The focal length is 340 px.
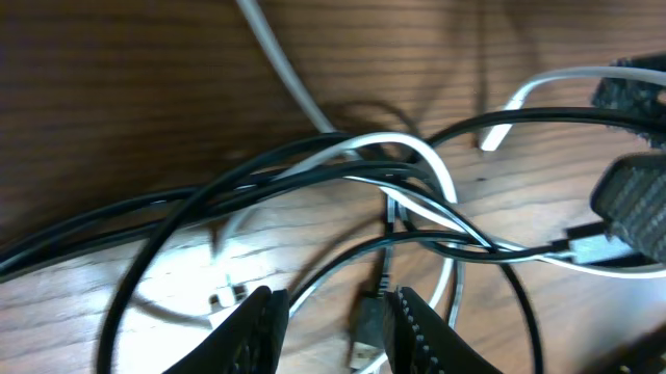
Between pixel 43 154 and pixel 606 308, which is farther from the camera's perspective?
pixel 606 308

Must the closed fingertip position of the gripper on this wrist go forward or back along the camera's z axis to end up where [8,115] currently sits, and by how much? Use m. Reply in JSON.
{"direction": "back", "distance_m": 0.017}

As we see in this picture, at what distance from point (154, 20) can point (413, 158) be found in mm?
94

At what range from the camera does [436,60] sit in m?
0.13

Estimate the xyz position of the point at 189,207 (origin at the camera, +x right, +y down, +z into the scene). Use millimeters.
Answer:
(-42, 6, 98)

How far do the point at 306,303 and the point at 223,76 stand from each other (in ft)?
0.30

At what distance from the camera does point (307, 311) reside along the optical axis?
13.7cm

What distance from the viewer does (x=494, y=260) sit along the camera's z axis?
5.72 inches

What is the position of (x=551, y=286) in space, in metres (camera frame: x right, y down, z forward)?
(0.146, 0.067, 0.226)

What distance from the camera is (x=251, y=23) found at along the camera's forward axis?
9.4cm

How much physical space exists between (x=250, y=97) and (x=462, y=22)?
85 millimetres

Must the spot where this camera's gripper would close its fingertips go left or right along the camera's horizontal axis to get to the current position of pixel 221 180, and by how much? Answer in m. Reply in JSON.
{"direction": "left", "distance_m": 0.033}

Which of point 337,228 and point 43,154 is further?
point 337,228

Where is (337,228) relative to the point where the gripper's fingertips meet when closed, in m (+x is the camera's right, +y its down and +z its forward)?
(0.002, -0.018, 0.035)

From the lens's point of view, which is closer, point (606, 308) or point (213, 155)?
point (213, 155)

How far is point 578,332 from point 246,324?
31.4cm

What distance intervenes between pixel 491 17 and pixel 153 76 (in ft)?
0.40

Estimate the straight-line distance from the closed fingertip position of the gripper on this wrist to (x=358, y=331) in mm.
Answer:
64

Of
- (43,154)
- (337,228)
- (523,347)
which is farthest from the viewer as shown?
(523,347)

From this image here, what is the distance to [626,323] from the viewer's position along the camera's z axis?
0.32 m

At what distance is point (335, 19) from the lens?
104mm

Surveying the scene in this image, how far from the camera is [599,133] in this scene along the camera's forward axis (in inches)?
7.55

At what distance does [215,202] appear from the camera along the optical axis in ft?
0.34

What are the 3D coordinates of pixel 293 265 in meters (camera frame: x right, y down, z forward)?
(-0.016, 0.029, 0.127)

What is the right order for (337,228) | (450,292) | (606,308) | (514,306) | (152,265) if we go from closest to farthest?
(152,265) → (337,228) → (450,292) → (514,306) → (606,308)

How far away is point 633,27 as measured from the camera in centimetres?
17.3
